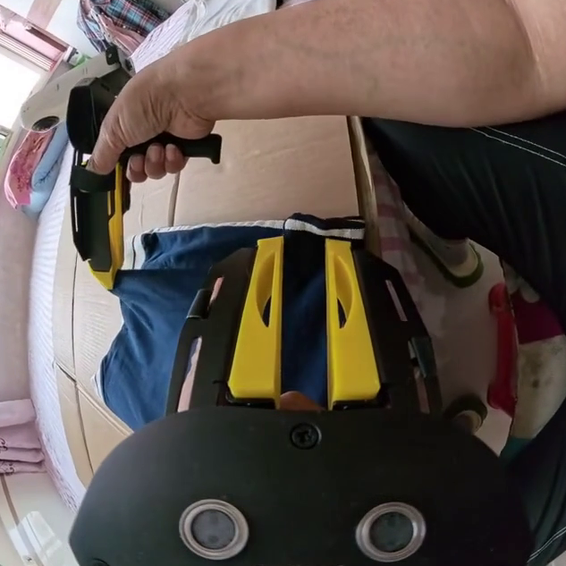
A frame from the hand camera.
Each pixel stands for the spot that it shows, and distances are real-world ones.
[request] how far between pixel (117, 47) and pixel (339, 189)
[reply] 253.3 centimetres
[request] Guess how far pixel (328, 190) is from the lens.
[reply] 27.0 centimetres
[request] Give an estimate of the distance between pixel (328, 190) and pixel (249, 150).
[reply] 14.8 centimetres
[request] Less than 15 centimetres between the lens and pixel (137, 382)?
[reply] nope
